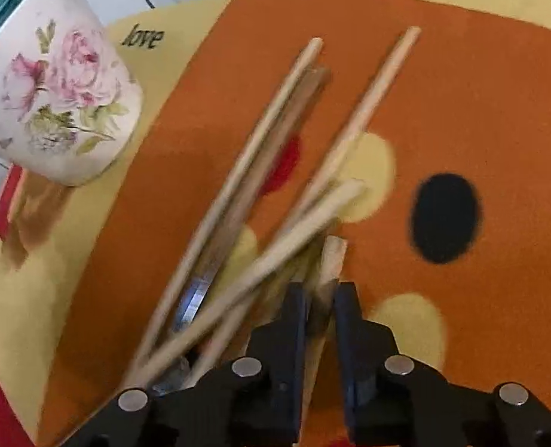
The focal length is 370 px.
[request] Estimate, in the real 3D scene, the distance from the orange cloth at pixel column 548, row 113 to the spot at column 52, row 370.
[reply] ~29.2 centimetres
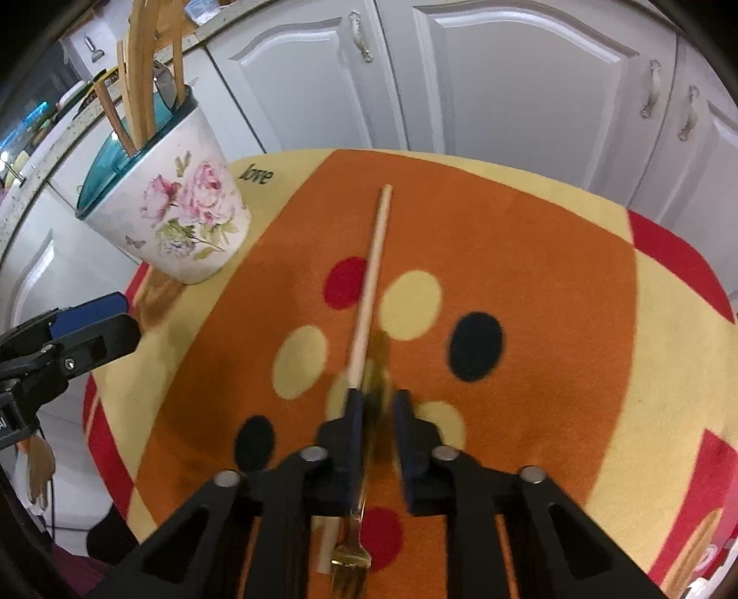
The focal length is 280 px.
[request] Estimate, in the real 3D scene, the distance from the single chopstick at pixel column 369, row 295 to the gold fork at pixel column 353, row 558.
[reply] ~13.7 centimetres
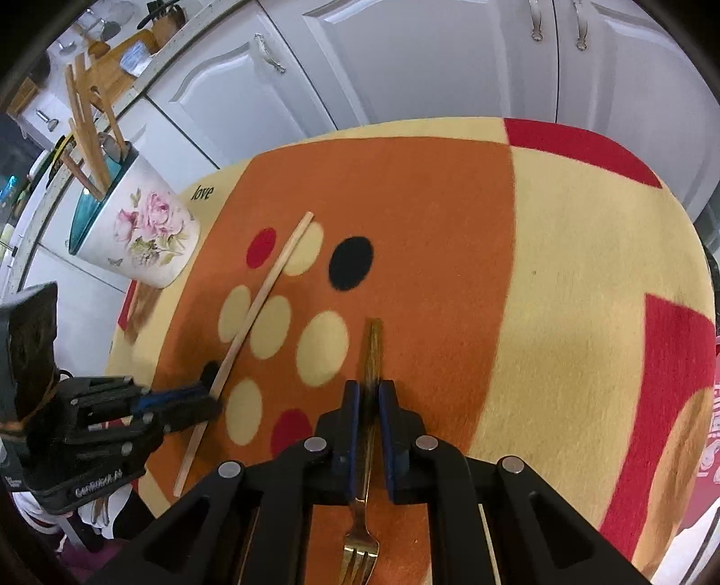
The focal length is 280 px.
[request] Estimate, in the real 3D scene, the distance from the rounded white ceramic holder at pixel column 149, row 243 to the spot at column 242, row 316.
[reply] ~12.9 centimetres
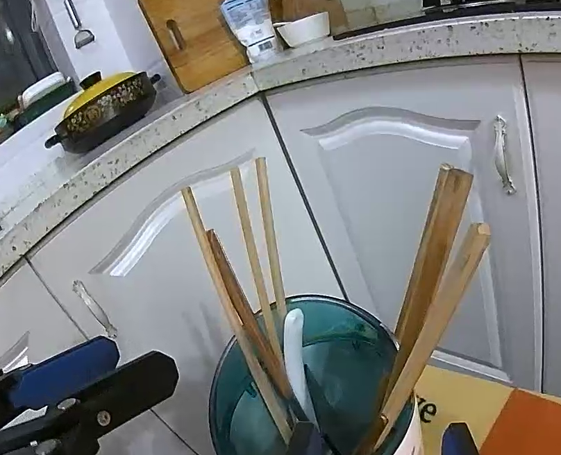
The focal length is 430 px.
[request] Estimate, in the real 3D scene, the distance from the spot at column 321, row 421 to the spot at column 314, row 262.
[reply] ~62.8 centimetres
